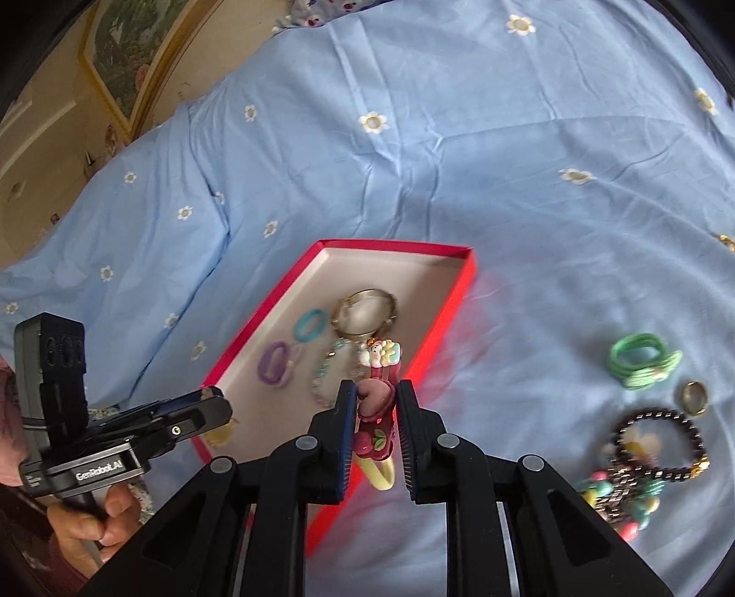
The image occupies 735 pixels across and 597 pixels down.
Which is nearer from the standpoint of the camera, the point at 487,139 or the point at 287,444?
the point at 287,444

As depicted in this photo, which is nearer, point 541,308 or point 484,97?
point 541,308

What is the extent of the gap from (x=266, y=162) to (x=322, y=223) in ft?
0.80

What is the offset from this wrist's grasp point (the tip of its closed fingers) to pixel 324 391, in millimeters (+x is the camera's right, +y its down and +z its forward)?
(-43, 28, 105)

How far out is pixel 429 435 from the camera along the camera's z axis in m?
0.08

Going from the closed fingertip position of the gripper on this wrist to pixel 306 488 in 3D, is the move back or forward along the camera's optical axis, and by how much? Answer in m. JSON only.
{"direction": "back", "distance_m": 0.064}

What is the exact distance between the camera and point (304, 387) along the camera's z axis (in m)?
0.25

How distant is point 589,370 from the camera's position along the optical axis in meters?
0.14

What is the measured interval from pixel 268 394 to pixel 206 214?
673 millimetres

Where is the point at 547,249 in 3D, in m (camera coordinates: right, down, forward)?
(0.153, -0.059, 0.211)

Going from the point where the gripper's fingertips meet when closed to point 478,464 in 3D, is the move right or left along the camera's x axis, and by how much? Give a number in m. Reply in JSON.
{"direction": "right", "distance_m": 0.028}

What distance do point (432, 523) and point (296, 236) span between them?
499mm

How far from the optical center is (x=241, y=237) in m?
0.66

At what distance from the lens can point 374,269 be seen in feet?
1.01

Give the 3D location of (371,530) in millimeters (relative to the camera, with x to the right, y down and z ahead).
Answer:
(-1, 134, 140)

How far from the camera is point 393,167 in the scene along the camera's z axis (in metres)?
0.42

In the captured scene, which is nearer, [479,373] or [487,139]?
[479,373]

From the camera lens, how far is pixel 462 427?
0.534 ft

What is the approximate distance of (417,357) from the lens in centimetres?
18.8

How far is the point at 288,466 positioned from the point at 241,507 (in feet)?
0.07

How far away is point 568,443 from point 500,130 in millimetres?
403

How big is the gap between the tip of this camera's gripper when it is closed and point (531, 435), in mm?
99

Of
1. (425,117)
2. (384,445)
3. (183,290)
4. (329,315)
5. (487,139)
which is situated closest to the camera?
(384,445)

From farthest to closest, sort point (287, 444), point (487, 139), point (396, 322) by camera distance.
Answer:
point (487, 139), point (396, 322), point (287, 444)

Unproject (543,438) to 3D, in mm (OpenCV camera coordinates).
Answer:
(100, 72, 133)

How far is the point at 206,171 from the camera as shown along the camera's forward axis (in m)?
0.65

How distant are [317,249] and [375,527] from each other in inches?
12.57
